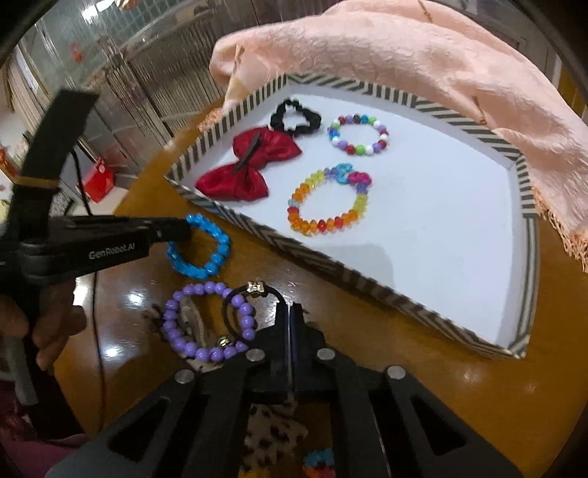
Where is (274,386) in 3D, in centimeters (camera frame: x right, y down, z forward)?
(-0.3, 4.8, 6.9)

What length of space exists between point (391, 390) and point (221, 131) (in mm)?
265

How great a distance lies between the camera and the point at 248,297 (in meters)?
0.160

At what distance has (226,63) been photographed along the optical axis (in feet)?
0.804

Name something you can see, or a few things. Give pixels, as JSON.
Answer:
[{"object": "black hair tie", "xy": [265, 291]}, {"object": "purple bead bracelet", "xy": [206, 320]}]

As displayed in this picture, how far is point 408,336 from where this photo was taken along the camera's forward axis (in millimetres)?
126

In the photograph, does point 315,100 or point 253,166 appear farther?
point 315,100

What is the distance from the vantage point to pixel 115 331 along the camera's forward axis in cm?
17.0

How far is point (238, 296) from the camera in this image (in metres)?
0.154

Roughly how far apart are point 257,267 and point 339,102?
237mm

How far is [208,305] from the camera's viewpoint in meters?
0.163

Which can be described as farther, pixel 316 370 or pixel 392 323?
pixel 392 323

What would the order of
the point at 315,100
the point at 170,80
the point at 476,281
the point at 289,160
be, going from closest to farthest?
the point at 476,281 < the point at 289,160 < the point at 315,100 < the point at 170,80

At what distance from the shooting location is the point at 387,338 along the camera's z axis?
5.08 inches

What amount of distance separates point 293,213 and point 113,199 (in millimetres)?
2315

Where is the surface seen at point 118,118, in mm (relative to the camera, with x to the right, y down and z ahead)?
(-1114, -887, 1003)

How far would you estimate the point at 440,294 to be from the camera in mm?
131

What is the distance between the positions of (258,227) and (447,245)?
0.475 feet
